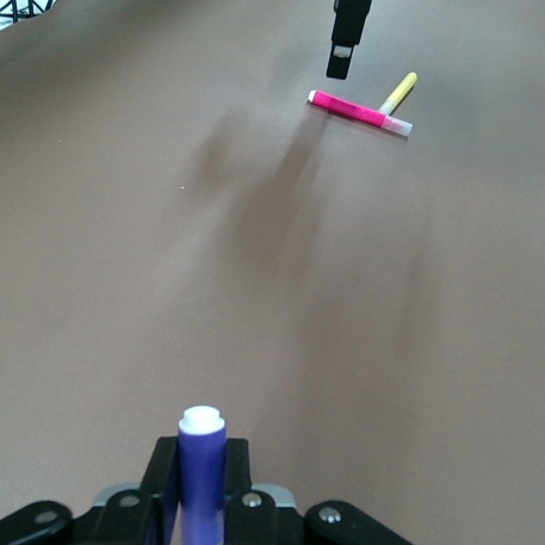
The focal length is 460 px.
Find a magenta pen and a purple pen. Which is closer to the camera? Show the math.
Magenta pen: at (323, 100), depth: about 55.2 cm
Purple pen: at (200, 426), depth: about 14.9 cm
Depths: 14.9 < 55.2
Closer: purple pen
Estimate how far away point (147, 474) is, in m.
0.14
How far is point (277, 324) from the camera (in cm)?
36.5
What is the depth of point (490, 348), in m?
0.39
